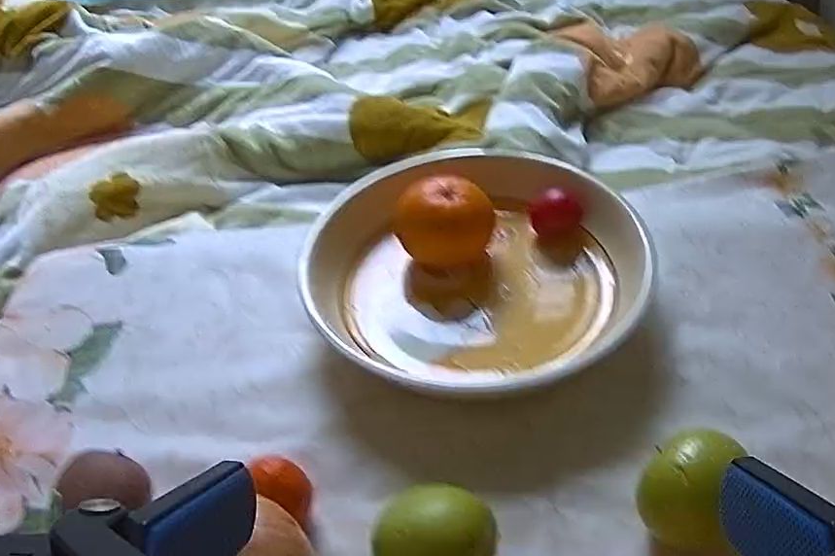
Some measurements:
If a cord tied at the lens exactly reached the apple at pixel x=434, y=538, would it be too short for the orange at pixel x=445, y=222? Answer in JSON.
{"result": "yes"}
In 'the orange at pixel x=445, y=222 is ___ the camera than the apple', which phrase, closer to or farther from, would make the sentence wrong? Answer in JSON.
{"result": "closer to"}
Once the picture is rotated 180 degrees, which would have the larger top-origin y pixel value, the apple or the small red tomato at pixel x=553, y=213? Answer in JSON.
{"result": "the small red tomato"}
